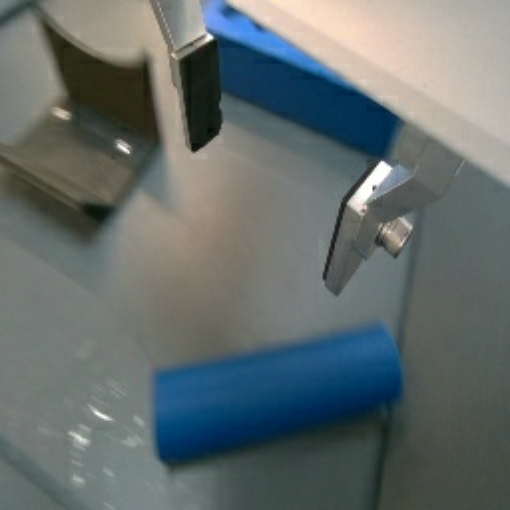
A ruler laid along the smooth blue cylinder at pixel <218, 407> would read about 14.7 cm.
